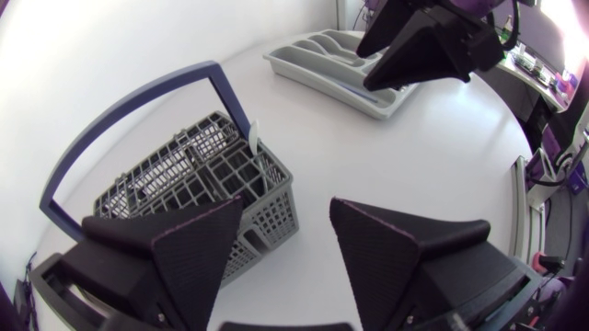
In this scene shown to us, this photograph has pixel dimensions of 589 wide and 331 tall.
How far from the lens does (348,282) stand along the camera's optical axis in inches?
7.92

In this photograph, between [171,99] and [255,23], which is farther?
[255,23]

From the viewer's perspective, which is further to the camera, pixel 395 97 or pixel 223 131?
pixel 395 97

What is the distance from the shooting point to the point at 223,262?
75 mm

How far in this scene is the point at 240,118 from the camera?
186 millimetres

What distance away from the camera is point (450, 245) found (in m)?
0.038

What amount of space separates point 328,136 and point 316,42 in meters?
0.338

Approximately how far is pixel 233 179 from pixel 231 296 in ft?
0.518

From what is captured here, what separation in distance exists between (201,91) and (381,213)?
58.4cm

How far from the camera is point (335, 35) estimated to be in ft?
1.972

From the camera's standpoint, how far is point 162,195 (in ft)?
0.530

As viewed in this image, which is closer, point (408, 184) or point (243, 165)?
point (243, 165)

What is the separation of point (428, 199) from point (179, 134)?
351 millimetres

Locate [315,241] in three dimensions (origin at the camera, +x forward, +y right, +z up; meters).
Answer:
(0.243, 0.037, -0.115)

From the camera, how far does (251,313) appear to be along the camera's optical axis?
7.44 inches

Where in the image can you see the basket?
(174, 179)

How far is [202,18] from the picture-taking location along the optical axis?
0.536m

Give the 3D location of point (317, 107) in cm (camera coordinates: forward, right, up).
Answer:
(41.9, 6.4, 8.8)
